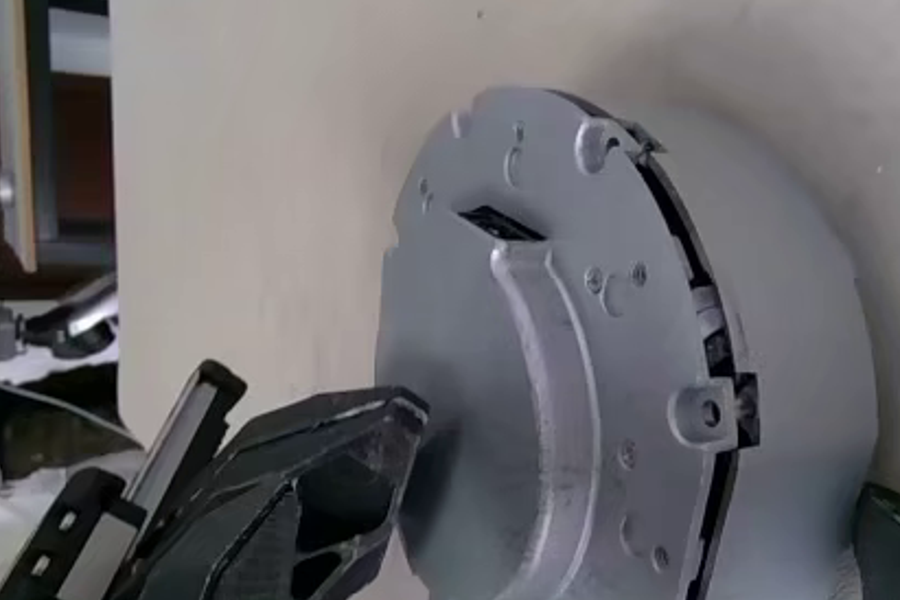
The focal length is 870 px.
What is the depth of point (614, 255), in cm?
9.6
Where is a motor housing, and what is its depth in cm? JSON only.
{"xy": [785, 404], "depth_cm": 9.0}
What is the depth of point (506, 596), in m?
0.118
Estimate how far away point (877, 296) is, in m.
0.108
